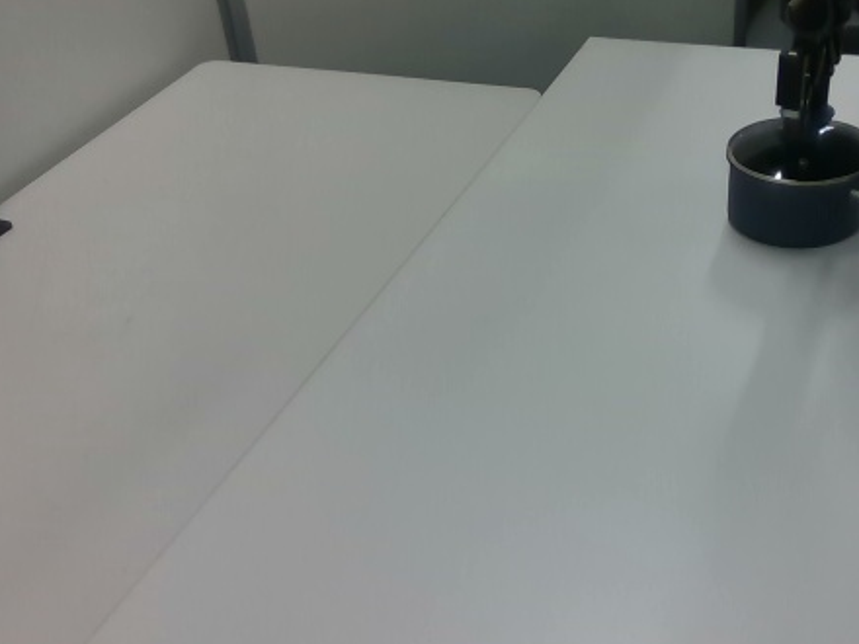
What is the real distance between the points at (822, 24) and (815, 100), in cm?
14.0
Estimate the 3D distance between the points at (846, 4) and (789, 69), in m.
0.09
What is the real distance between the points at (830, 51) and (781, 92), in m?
0.09
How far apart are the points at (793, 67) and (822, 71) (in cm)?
11.9
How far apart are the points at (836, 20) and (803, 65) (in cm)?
5.8
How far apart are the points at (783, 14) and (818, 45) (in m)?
0.05
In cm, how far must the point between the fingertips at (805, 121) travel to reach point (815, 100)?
4.1
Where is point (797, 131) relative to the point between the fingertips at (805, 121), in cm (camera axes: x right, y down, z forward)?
-1.9, 2.0, -4.5
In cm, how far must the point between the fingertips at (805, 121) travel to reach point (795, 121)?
5.6
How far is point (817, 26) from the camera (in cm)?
124.4
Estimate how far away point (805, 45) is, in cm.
126.0
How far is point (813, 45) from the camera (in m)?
1.26
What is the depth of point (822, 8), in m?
1.23
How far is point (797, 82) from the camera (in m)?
1.25
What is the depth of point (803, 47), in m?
1.26
